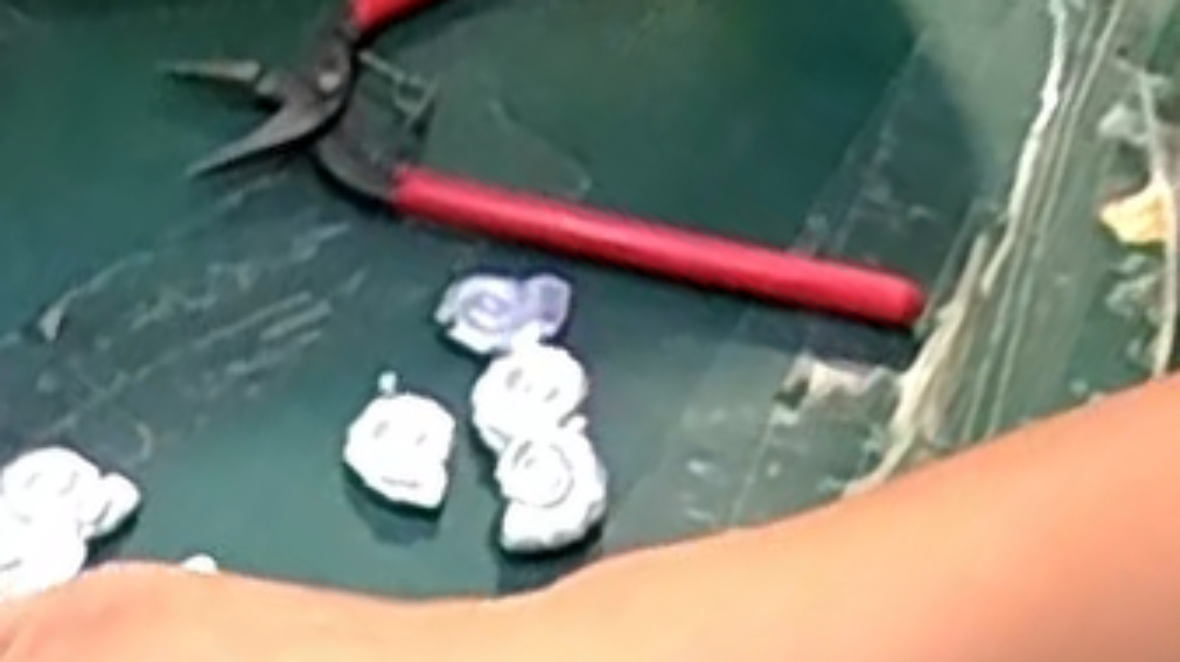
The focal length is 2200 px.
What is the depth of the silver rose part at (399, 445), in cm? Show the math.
Edge pixels: (348, 426), (449, 484)
Physical size ≈ 2.1 cm
Apparent size = √((449 − 348)² + (484 − 426)²) = 116 px
Distance = focal length × physical size ÷ apparent size = 2200 × 2.1 ÷ 116 = 39.8 cm
